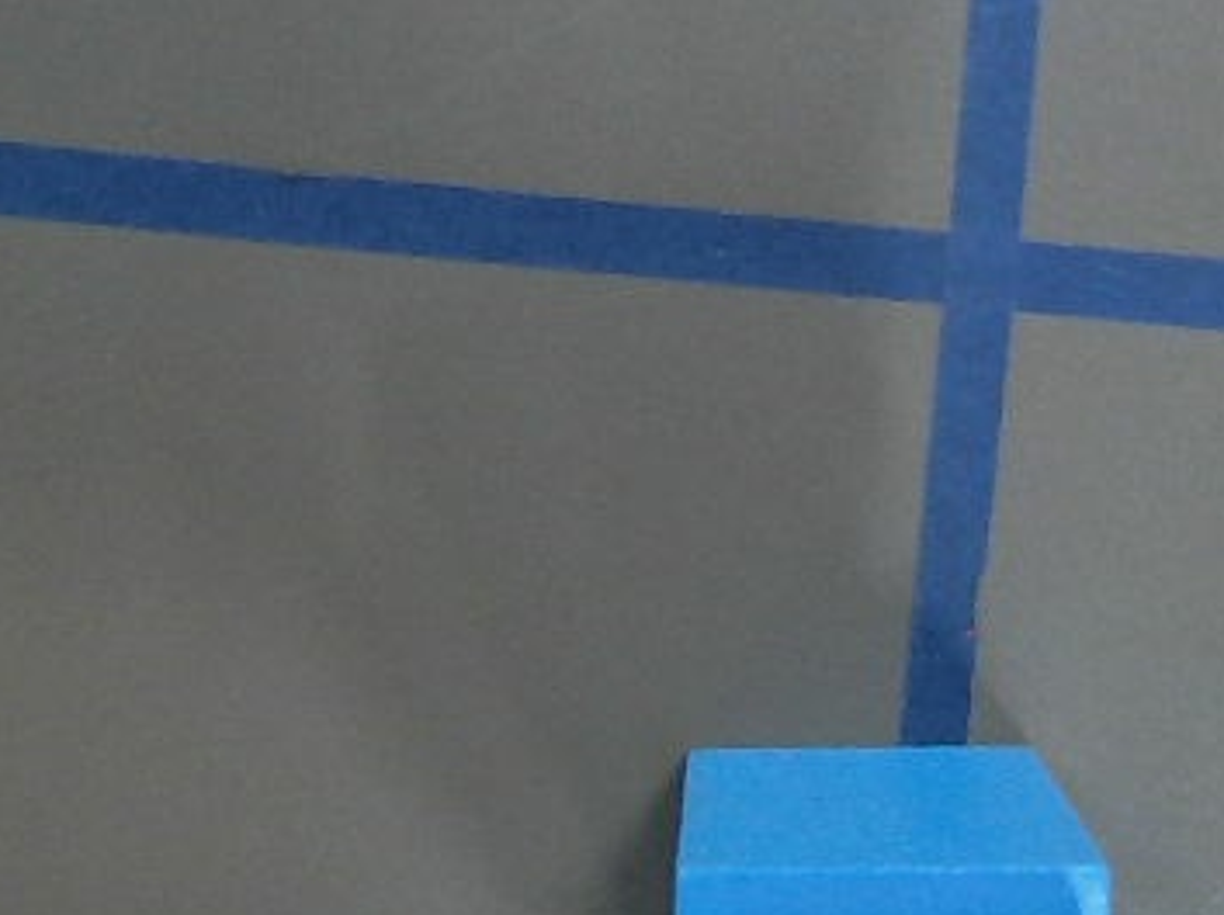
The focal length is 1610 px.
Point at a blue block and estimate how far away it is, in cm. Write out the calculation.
Pixel: (813, 850)
Opposite edges: (680, 851), (1096, 848)
Size in pixels = √((1096 − 680)² + (851 − 848)²) = 416 px
Actual size ≈ 5.0 cm
Distance from the camera = focal length × actual size ÷ size in pixels = 1610 × 5.0 ÷ 416 = 19.4 cm
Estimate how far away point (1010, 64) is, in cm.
22.1
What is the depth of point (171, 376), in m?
0.220
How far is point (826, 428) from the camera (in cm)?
22.6
